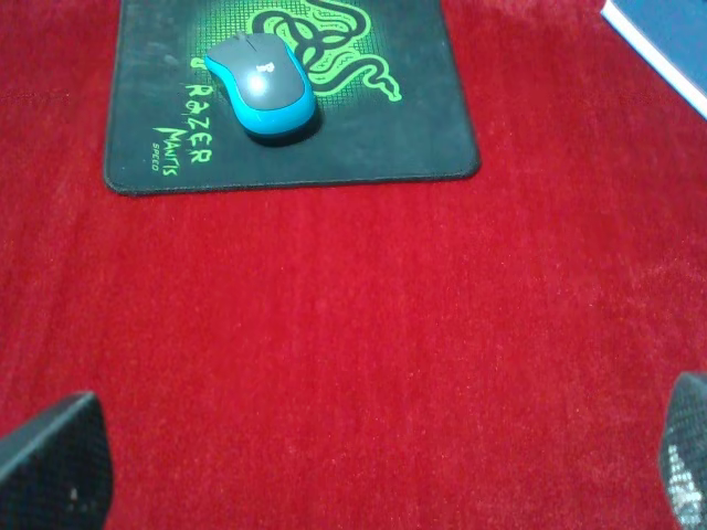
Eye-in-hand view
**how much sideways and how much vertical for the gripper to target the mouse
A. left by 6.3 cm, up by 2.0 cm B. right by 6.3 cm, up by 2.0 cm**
A

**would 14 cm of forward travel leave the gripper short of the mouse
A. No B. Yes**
B

